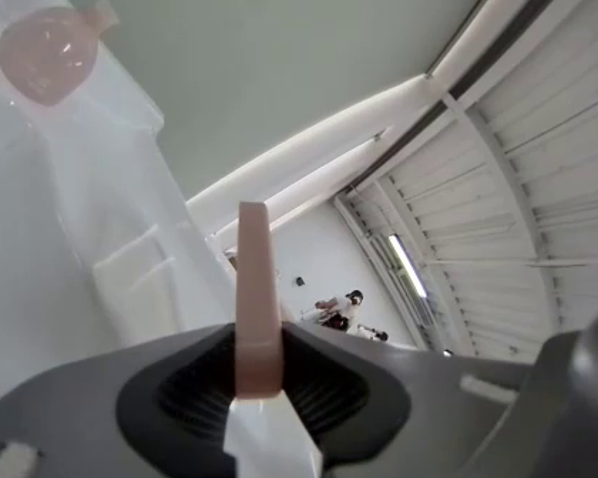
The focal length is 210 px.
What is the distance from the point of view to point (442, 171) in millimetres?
2171

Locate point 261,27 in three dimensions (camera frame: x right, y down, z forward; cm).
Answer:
(-5.9, -48.0, 35.5)

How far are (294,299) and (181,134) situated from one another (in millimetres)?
3855

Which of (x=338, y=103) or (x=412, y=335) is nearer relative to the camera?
(x=338, y=103)

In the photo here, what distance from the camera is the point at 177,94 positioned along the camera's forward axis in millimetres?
387

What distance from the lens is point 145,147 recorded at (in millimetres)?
244

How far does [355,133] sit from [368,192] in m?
2.572

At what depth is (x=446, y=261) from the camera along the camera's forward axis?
2.713m

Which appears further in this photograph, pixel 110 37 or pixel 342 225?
pixel 342 225

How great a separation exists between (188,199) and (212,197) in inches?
5.00

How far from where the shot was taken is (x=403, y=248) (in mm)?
3202

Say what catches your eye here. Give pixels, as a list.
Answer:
- soap dish [254, 285]

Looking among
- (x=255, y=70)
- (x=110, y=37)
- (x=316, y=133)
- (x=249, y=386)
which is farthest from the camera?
(x=316, y=133)

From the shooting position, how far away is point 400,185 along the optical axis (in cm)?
290.2

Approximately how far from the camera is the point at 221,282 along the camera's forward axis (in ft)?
0.919

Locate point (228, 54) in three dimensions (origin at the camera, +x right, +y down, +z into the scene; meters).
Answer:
(-0.143, -0.429, 0.376)

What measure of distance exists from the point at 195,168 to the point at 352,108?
37.90 inches

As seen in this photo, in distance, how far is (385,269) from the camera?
4.013 metres
